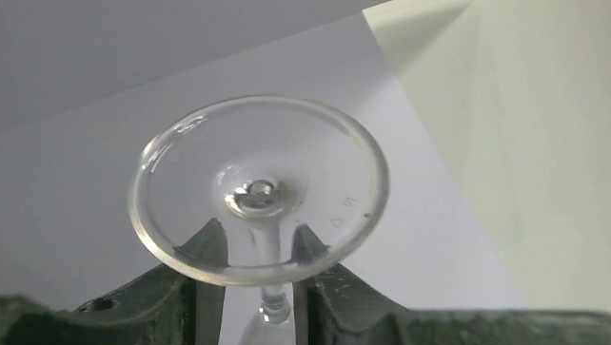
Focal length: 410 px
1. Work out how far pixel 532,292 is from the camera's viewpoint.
76.3 cm
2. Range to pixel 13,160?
66.9 cm
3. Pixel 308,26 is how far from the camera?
81.7 cm
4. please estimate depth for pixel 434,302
66.7 cm
